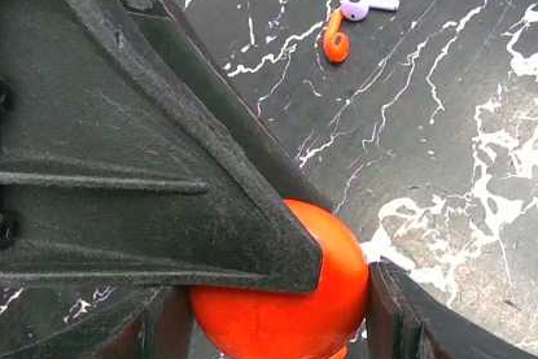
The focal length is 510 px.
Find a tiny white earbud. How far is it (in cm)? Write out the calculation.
Pixel: (354, 7)
Endpoints: (340, 7), (398, 7)
Size in the image = 398 - 340 = 58 px
True size ≈ 3.4 cm
Depth = focal length * true size / size in the image = 510 * 3.4 / 58 = 29.9 cm
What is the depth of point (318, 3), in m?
0.299
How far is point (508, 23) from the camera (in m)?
0.284
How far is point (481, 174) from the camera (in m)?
0.272
